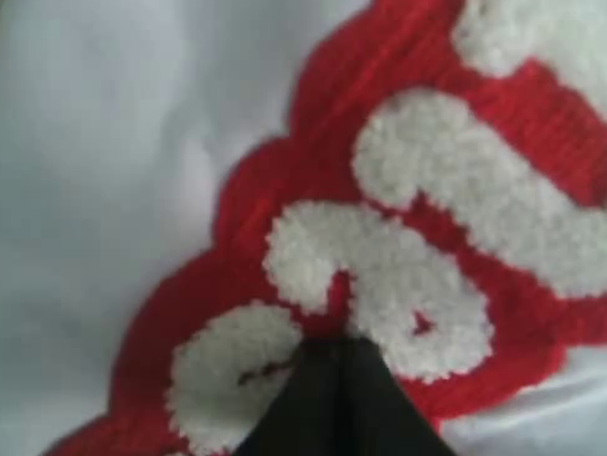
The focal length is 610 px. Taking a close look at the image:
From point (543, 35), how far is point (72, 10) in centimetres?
7.2

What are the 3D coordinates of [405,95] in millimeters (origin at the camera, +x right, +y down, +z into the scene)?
(16, -21, 97)

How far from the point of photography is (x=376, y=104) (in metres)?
0.098

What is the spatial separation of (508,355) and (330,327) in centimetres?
3.2

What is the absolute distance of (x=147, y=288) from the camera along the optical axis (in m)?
0.113

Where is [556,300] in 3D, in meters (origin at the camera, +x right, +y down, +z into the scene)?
(0.043, 0.012, 0.103)

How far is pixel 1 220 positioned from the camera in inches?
4.34

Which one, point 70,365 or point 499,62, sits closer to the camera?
point 499,62

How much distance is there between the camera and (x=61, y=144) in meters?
0.105

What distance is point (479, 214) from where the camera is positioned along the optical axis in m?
0.100

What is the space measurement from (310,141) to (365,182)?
0.45 inches

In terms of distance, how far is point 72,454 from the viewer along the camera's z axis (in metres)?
0.124

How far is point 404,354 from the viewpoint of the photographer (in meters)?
0.112

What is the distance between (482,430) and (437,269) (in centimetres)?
3.7

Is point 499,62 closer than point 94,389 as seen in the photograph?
Yes

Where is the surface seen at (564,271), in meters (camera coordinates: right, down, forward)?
(0.043, 0.007, 0.100)

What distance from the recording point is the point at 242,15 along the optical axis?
95mm

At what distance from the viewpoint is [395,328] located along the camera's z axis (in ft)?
0.361

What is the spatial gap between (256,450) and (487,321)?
1.92 inches
